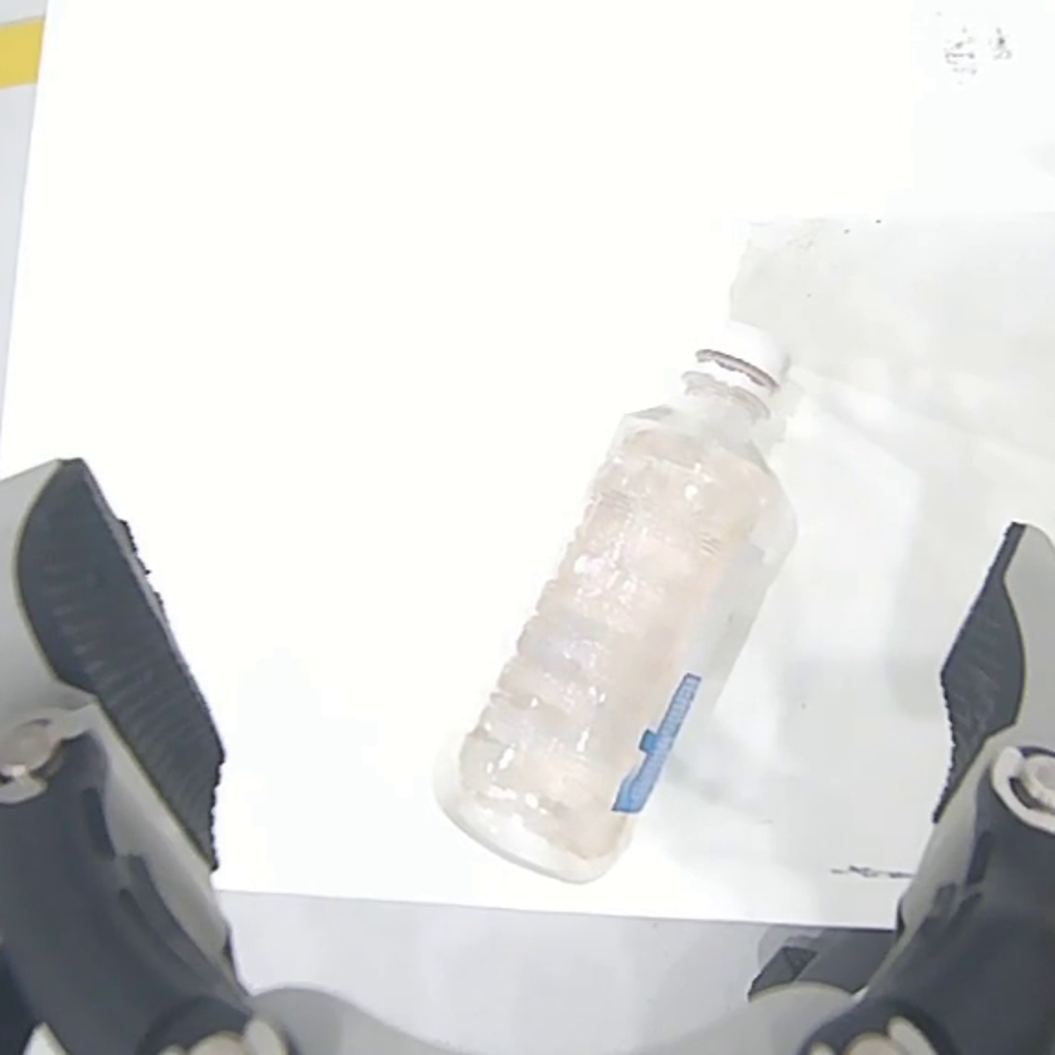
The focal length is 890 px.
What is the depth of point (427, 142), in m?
0.359
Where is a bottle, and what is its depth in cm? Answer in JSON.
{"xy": [635, 633], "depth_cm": 27.0}
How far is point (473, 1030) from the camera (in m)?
0.894
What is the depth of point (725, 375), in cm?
30.7
